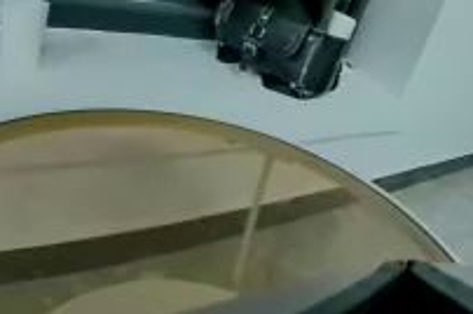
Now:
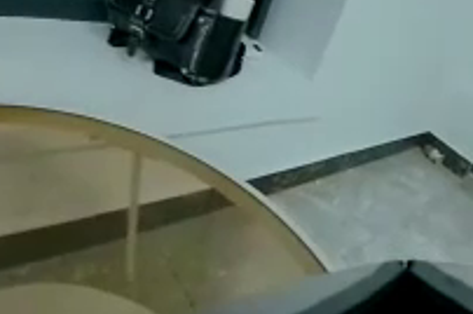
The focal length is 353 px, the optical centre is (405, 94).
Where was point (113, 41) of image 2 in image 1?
[222, 57]
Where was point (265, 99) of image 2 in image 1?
[353, 113]
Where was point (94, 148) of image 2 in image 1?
[230, 152]
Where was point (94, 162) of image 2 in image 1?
[218, 166]
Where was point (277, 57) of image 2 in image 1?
[367, 74]
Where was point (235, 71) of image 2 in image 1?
[334, 86]
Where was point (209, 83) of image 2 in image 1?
[313, 96]
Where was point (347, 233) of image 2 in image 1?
hidden
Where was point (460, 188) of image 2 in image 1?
out of view
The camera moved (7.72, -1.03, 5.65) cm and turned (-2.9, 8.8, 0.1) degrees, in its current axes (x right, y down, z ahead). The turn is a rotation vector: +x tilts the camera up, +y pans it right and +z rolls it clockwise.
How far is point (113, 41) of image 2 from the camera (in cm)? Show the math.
Same point in image 1: (222, 57)
Lens distortion: too large to triangulate
Estimated depth ≈ 57.9 cm
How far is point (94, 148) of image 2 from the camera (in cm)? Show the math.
Same point in image 1: (230, 152)
Lens distortion: too large to triangulate
Estimated depth ≈ 34.2 cm
